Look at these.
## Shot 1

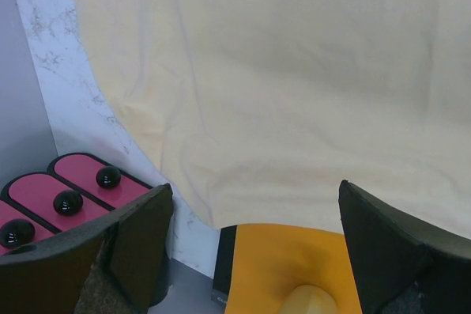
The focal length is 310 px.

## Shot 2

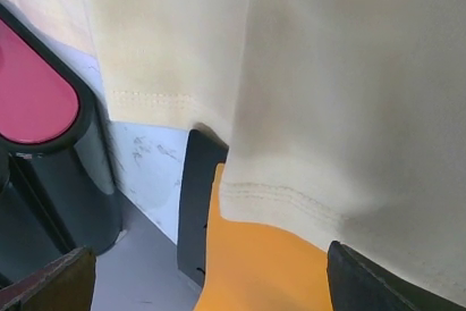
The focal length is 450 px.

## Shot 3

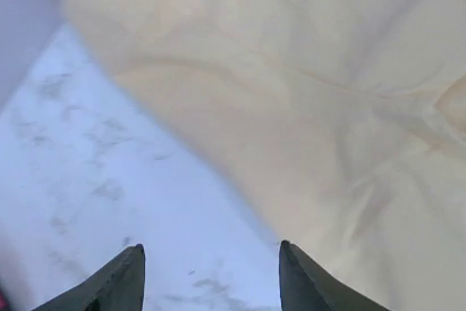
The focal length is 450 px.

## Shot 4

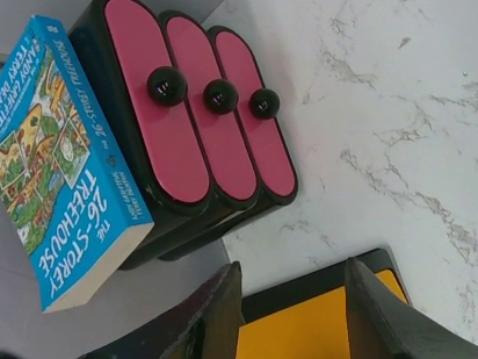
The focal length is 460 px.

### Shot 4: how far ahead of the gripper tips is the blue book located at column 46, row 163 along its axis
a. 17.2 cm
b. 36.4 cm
a

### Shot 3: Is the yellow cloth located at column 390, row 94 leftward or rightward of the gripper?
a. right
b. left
a

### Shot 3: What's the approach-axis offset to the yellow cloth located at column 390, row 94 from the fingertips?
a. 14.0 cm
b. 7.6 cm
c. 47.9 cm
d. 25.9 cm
a

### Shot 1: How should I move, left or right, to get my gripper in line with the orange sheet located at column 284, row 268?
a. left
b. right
b

